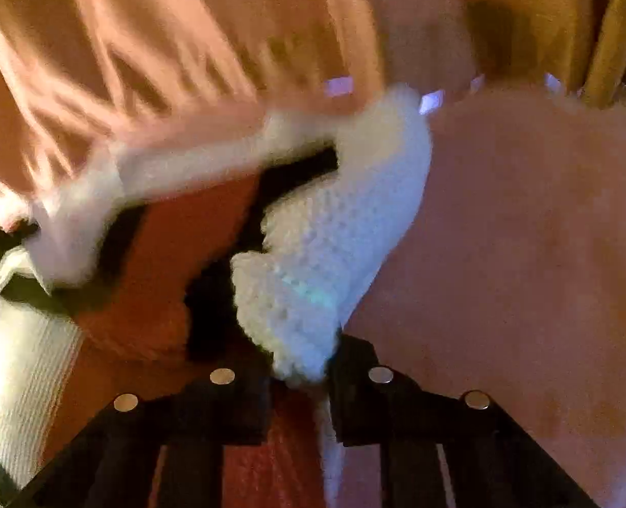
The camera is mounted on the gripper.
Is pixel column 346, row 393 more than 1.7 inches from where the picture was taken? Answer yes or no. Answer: Yes
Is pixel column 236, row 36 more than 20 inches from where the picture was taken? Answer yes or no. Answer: No
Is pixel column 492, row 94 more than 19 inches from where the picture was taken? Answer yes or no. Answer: No
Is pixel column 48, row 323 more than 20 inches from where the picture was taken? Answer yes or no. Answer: No
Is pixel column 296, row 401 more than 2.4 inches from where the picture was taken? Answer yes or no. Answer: Yes
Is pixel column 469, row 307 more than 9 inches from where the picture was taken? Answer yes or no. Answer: No
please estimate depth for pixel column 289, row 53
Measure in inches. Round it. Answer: 9 inches
